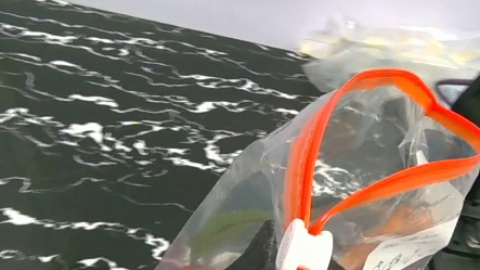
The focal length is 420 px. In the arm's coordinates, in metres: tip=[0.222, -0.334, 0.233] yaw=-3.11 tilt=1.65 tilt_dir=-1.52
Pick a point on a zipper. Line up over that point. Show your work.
Zipper: at (296, 174)
Where the gripper would land: (294, 237)
Error right in the picture ≈ -0.007 m
Error up in the picture ≈ -0.008 m, after correcting for the viewing angle (in raw pixels, the point is above the landing spot)
Picture right, in the arm's axes = (cos(yaw), sin(yaw)) = (cos(-3.11), sin(-3.11)) = (-1.000, -0.032)
Picture up, in the arm's axes = (-sin(yaw), cos(yaw)) = (0.032, -1.000)
Move = error right × picture right + error up × picture up = -0.007 × (-1.000, -0.032) + (-0.008) × (0.032, -1.000) = (0.007, 0.008) m
New position = tip + move = (0.222, -0.334) + (0.007, 0.008) = (0.229, -0.326) m
Distance to move = √(0.007² + 0.008²) = 0.011 m
Lined up before the move (within 0.02 m)? 0.011 < 0.02, so yes
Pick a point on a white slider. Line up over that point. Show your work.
White slider: at (303, 255)
Where the gripper would land: (294, 237)
Error right in the picture ≈ -0.006 m, after correcting for the viewing angle (in raw pixels, the point is right of the landing spot)
Error up in the picture ≈ -0.040 m
Picture right, in the arm's axes = (cos(yaw), sin(yaw)) = (cos(-3.11), sin(-3.11)) = (-1.000, -0.032)
Picture up, in the arm's axes = (-sin(yaw), cos(yaw)) = (0.032, -1.000)
Move = error right × picture right + error up × picture up = -0.006 × (-1.000, -0.032) + (-0.040) × (0.032, -1.000) = (0.005, 0.040) m
New position = tip + move = (0.222, -0.334) + (0.005, 0.040) = (0.227, -0.294) m
Distance to move = √(0.005² + 0.040²) = 0.040 m
Lined up before the move (within 0.02 m)? 0.040 ≥ 0.02, so no
